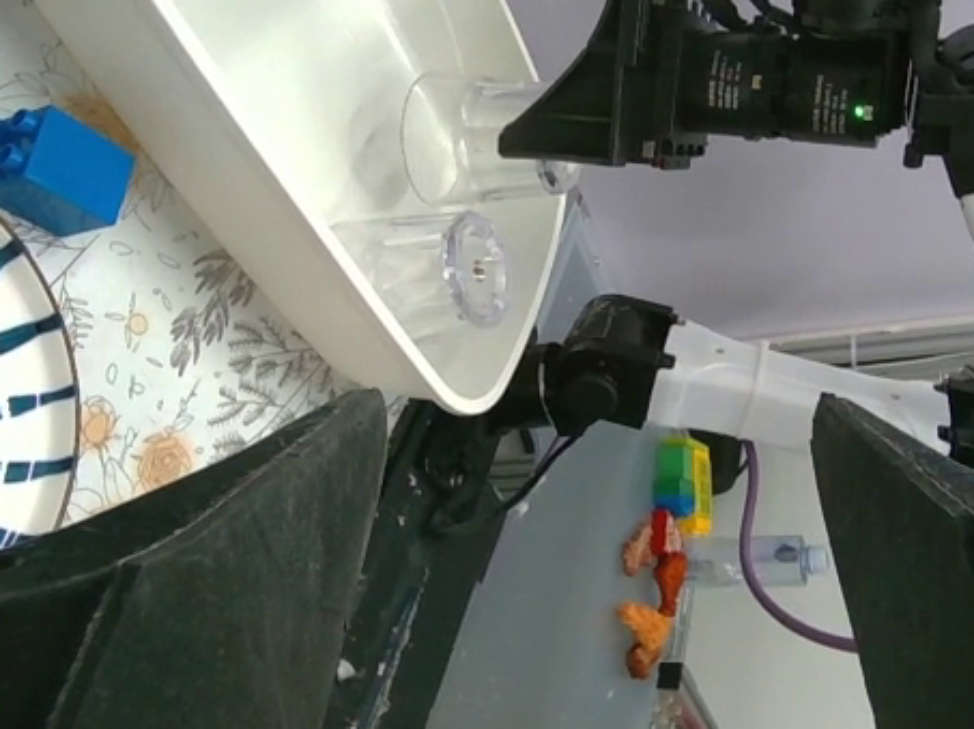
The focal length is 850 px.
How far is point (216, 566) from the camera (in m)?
0.086
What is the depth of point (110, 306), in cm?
35.7
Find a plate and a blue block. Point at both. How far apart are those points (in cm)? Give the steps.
Plate: pixel (5, 355), depth ≈ 30.5 cm
Blue block: pixel (48, 170), depth ≈ 30.5 cm
Gap across the image ≈ 6.9 cm
Depth gap = 30.5 - 30.5 = 0.0 cm
Distance = √(gap across the image² + depth gap²) = √(6.9² + 0.0²) = 6.9 cm
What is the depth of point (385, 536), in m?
0.513
